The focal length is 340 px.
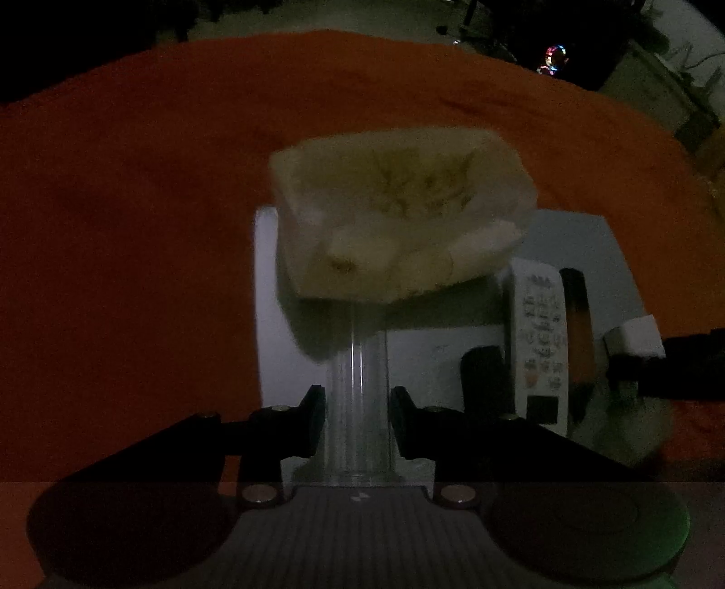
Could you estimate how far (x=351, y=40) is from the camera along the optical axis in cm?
39.9

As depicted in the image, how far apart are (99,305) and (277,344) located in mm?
165

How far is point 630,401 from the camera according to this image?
220mm

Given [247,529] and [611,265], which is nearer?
[247,529]

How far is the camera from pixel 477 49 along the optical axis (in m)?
1.409

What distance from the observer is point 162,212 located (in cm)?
25.5

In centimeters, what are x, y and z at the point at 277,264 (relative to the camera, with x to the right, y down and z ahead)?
(-5.9, -4.0, 23.4)

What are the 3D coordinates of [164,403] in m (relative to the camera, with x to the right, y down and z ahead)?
(-0.137, 0.058, 0.205)

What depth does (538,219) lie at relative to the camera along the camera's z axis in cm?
27.7

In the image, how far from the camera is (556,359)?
20.6 cm

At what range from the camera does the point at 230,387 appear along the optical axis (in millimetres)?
215

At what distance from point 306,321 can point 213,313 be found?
0.240 feet

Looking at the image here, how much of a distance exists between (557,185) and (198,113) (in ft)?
1.407

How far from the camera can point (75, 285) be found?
22.1cm

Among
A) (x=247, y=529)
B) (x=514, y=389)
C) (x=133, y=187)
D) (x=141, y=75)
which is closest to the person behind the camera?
(x=247, y=529)

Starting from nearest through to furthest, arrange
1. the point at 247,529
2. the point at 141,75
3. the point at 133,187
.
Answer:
1. the point at 247,529
2. the point at 133,187
3. the point at 141,75

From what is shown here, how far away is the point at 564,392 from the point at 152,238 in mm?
342

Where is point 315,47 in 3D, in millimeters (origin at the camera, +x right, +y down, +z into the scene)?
(-66, -402, 379)

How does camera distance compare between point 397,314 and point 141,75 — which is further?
point 141,75

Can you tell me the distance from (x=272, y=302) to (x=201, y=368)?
0.224 ft

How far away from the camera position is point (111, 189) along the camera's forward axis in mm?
257

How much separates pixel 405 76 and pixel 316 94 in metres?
0.136
